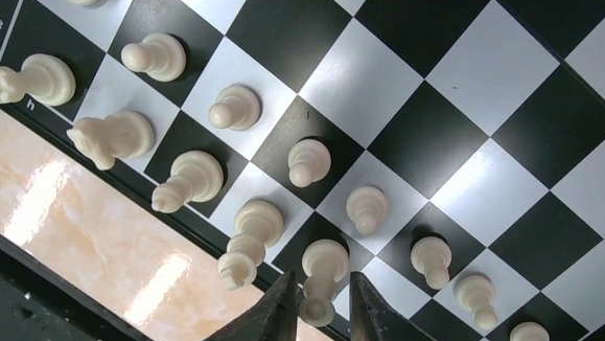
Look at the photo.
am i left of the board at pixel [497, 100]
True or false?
True
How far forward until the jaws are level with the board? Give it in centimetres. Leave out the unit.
4.4
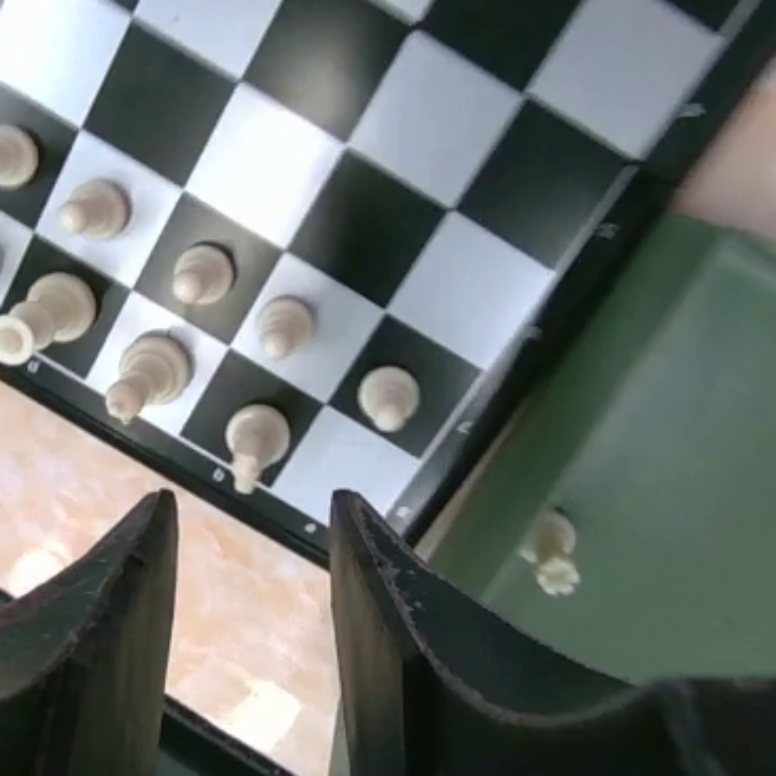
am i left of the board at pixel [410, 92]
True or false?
True
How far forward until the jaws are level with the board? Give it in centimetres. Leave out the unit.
11.0
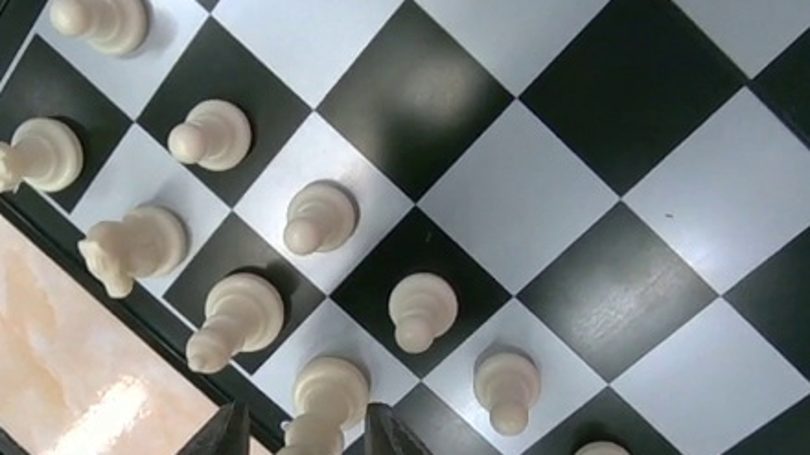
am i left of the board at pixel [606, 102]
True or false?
True
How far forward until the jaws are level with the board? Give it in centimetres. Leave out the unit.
5.1
